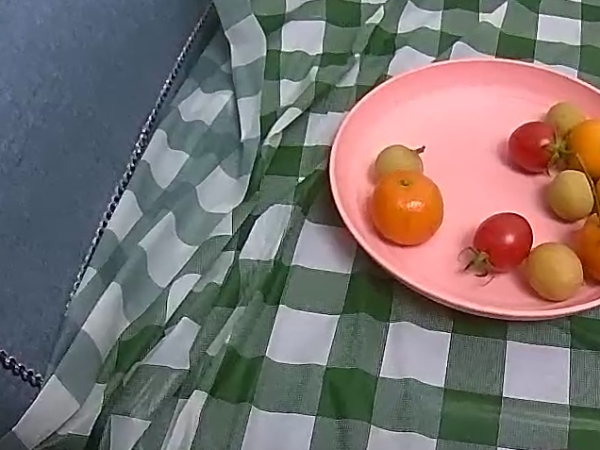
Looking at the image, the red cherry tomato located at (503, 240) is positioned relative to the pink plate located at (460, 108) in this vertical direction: down.
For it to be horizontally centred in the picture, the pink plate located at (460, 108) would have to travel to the left.
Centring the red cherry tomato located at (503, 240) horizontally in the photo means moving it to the left.
